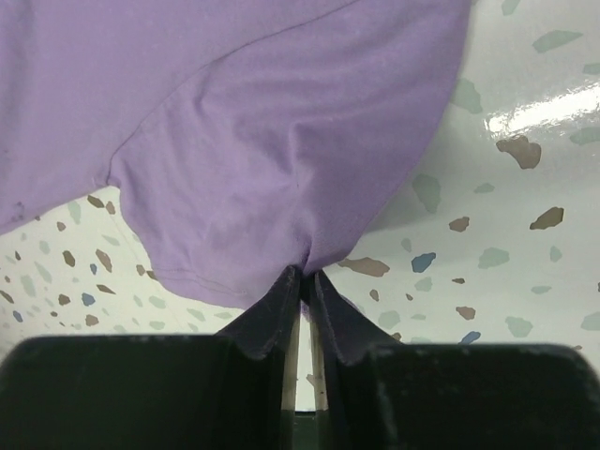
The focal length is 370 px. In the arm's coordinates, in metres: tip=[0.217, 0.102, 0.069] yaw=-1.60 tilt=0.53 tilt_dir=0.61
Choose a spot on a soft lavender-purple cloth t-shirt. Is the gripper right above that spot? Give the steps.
Soft lavender-purple cloth t-shirt: pixel (255, 127)
Spot straight below the gripper: (317, 254)
Error right in the image ≈ -0.045 m
Error up in the image ≈ 0.047 m
Image right, in the arm's axes = (cos(yaw), sin(yaw)) = (cos(-1.60), sin(-1.60)) = (-0.029, -1.000)
Image up, in the arm's axes = (-sin(yaw), cos(yaw)) = (1.000, -0.029)
Move = error right × image right + error up × image up = -0.045 × (-0.029, -1.000) + 0.047 × (1.000, -0.029) = (0.048, 0.044) m
New position = tip + move = (0.217, 0.102) + (0.048, 0.044) = (0.265, 0.146) m
Distance to move = √(0.048² + 0.044²) = 0.065 m
Lined up (within 0.02 m)? 0.065 ≥ 0.02, so no
